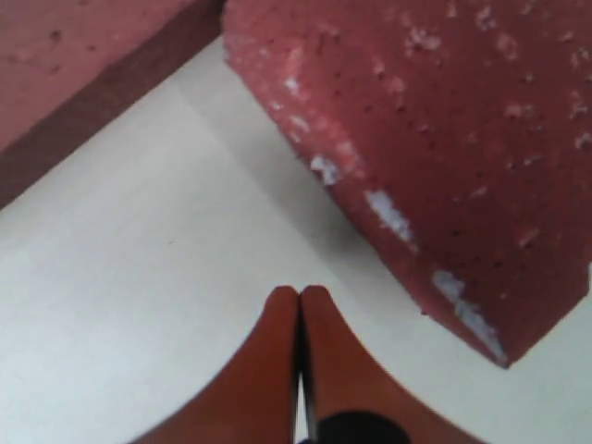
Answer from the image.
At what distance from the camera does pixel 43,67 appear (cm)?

Approx. 9.6 centimeters.

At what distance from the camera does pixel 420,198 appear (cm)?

Approx. 11.5 centimeters.

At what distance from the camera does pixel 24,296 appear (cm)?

Approx. 14.4 centimeters.

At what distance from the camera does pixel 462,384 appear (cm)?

Approx. 17.6 centimeters.

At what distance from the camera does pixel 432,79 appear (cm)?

Approx. 11.3 centimeters.

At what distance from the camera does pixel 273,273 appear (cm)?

Approx. 15.9 centimeters.

